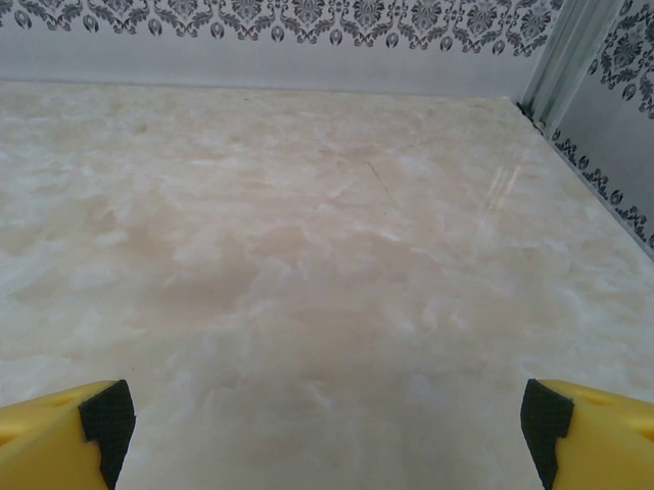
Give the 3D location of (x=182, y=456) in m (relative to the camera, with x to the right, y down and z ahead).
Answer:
(-0.060, 0.086, 0.164)

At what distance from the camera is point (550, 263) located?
0.263 meters

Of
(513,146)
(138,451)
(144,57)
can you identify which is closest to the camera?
(138,451)

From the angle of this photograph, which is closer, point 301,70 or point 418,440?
point 418,440

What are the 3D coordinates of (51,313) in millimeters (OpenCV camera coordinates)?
(-143, 33, 206)

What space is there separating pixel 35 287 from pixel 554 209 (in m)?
0.348

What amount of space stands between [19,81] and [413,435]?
48.6cm

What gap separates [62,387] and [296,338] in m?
0.109

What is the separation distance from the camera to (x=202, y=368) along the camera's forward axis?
193mm

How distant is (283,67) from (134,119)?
0.165m

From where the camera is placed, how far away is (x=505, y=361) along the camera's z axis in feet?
0.684

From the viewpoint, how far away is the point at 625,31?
376mm

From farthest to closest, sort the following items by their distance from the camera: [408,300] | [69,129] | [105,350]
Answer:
[69,129], [408,300], [105,350]

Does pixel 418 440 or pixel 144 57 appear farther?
pixel 144 57

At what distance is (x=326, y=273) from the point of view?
24.1cm

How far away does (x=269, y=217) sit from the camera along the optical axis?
0.271 meters

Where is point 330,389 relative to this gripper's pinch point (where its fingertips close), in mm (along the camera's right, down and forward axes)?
(1, 31, 97)

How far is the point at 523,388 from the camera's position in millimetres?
199

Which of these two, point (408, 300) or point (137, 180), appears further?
point (137, 180)

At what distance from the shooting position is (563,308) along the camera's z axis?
23.7cm

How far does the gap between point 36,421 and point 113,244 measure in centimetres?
19.2

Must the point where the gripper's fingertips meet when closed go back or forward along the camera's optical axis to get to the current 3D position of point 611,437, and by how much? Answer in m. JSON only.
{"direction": "back", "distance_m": 0.027}

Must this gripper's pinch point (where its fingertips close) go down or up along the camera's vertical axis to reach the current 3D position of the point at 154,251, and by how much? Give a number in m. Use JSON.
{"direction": "up", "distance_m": 0.034}

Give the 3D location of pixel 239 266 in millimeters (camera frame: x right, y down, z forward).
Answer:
(-52, 10, 239)

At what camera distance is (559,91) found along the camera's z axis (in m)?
0.444

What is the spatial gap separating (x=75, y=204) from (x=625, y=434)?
30.1cm

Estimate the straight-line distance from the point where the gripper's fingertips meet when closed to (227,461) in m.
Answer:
0.098
